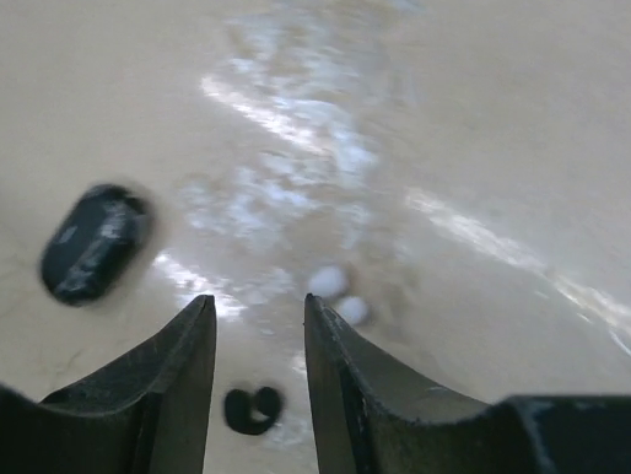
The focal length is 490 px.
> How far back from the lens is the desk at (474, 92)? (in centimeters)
about 20 cm
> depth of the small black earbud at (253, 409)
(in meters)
about 0.22 m
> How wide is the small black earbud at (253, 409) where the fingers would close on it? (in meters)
about 0.02 m
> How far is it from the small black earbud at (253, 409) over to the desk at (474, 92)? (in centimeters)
about 17 cm
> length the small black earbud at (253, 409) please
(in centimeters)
about 3 cm
